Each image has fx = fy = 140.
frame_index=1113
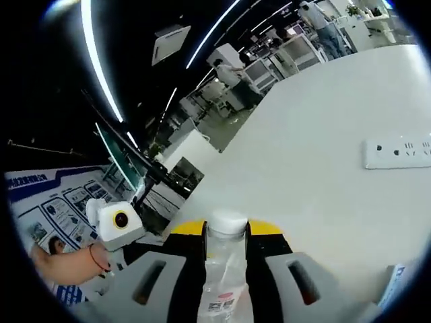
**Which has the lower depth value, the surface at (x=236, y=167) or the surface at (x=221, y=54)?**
The surface at (x=236, y=167)

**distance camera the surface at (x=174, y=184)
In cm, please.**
56.1 cm

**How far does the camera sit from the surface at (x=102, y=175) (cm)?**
348.8 cm

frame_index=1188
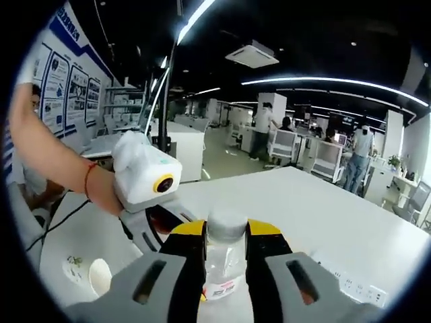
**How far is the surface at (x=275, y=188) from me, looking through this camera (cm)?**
54.2 cm

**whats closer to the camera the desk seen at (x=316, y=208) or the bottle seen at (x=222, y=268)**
The bottle

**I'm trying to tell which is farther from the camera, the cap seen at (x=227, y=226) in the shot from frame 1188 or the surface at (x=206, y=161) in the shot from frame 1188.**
The surface at (x=206, y=161) in the shot from frame 1188

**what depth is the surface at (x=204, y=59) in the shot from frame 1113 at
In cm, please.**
448.5 cm

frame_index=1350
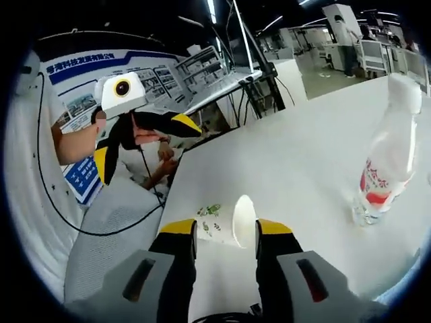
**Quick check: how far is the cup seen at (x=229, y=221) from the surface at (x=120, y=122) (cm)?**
21.2 cm

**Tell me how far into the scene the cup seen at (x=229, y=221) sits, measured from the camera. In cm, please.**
15.3 cm

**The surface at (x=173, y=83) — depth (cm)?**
343.9 cm

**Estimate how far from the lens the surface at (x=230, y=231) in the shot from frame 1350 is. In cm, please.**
15.1 cm

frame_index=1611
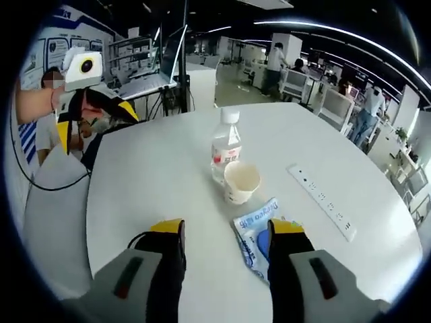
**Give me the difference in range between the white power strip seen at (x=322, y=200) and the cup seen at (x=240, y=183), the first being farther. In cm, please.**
4.7 cm

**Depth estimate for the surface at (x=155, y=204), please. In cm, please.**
27.2 cm

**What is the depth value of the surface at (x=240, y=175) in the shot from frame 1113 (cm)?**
33.5 cm

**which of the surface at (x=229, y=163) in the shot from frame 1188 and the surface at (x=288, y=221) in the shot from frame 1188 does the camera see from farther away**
The surface at (x=229, y=163) in the shot from frame 1188

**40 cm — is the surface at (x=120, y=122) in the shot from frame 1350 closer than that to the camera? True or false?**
True

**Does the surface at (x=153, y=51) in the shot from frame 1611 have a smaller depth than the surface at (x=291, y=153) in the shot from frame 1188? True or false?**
False

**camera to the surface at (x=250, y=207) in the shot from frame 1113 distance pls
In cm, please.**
23.7 cm

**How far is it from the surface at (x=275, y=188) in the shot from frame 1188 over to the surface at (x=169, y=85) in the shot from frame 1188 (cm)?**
60.0 cm

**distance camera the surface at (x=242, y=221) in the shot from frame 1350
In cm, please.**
20.2 cm

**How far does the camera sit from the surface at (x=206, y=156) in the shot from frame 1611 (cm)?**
39.6 cm

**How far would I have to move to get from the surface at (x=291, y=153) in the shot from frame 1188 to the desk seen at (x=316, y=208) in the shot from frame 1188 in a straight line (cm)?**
224.6 cm

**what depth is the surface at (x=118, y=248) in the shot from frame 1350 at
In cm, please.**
19.0 cm

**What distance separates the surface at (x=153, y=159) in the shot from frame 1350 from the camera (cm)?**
89.0 cm

